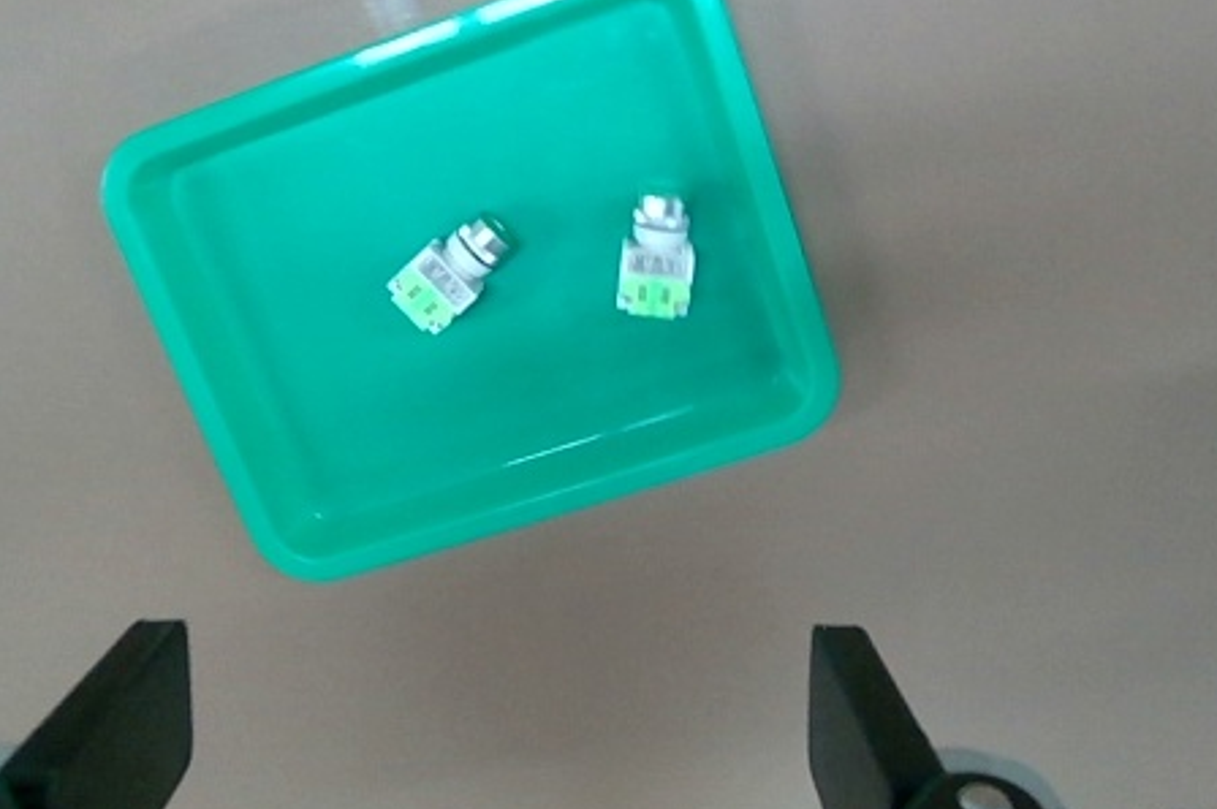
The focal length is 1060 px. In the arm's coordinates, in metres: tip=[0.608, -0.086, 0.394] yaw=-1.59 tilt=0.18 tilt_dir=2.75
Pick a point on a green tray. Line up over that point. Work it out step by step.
Green tray: pixel (373, 441)
Going straight down, the gripper lands at: (600, 178)
Gap right in the picture ≈ -0.129 m
Gap up in the picture ≈ -0.149 m
Picture right, in the arm's axes = (cos(yaw), sin(yaw)) = (cos(-1.59), sin(-1.59)) = (-0.019, -1.000)
Picture up, in the arm's axes = (-sin(yaw), cos(yaw)) = (1.000, -0.019)
Move = gap right × picture right + gap up × picture up = -0.129 × (-0.019, -1.000) + (-0.149) × (1.000, -0.019) = (-0.147, 0.132) m
Target = tip + move = (0.608, -0.086) + (-0.147, 0.132) = (0.461, 0.046) m
Distance to move = √((-0.147)² + 0.132²) = 0.198 m
Lined up before the move (within 0.02 m)? 0.198 ≥ 0.02, so no
